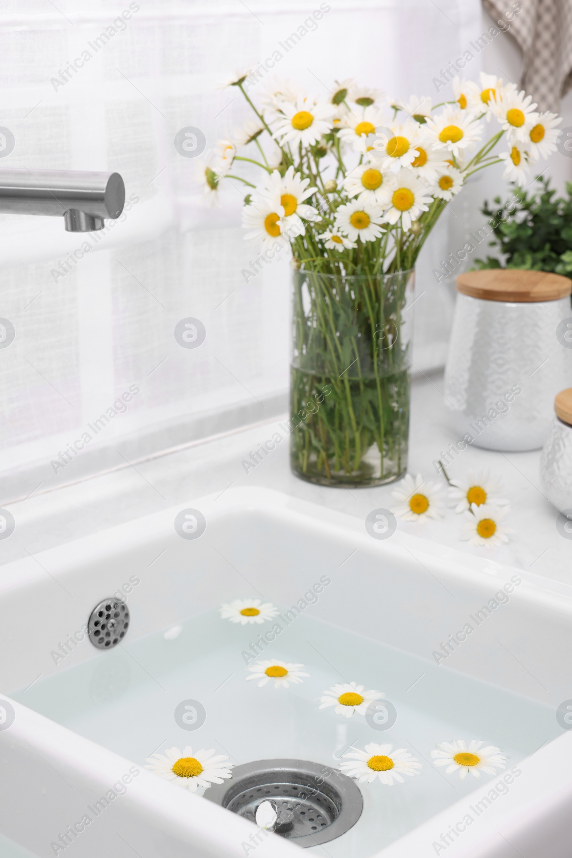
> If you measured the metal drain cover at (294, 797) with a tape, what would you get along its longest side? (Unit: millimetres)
110
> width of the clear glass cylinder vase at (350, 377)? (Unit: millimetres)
103
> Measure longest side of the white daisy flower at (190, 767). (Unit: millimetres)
61
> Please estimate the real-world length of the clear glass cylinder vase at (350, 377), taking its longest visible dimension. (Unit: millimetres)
185
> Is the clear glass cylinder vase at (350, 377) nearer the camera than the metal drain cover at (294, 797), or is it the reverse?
metal drain cover
